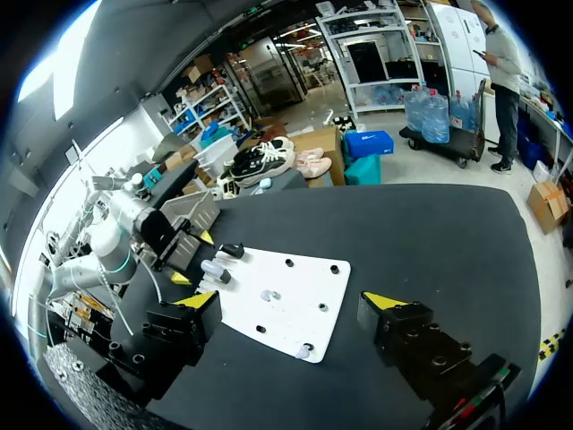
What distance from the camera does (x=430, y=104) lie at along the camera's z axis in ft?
3.31

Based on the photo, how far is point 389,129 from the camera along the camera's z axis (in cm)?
195.8

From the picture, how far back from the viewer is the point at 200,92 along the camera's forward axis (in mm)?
2744

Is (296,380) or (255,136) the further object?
(255,136)

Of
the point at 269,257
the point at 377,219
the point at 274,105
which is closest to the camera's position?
the point at 377,219

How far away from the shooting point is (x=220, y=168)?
171.7cm

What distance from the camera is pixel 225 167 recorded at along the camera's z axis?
922 mm

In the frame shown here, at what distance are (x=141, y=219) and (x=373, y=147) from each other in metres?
1.33

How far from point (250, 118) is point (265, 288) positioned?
3.63m

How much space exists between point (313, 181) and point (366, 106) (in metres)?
2.49

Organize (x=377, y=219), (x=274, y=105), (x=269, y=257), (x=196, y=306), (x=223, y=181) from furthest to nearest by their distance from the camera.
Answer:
(x=274, y=105) > (x=223, y=181) > (x=269, y=257) > (x=377, y=219) > (x=196, y=306)

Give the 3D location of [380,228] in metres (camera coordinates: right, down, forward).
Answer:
(0.156, 0.007, 0.300)

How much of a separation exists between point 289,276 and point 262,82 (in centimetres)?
546.7

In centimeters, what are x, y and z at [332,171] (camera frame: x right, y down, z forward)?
(26.0, -32.9, 111.3)

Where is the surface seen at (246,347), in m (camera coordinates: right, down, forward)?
(-0.070, 0.196, 0.251)

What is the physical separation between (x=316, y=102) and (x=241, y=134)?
7.011 ft

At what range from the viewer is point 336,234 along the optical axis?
0.33 meters

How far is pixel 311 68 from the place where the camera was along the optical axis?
414.3 cm

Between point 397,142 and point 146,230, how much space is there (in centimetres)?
224.0

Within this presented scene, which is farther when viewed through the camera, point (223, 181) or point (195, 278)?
point (223, 181)

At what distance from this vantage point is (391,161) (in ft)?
5.10

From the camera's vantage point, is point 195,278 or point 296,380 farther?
point 195,278

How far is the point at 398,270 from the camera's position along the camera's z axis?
0.788 ft
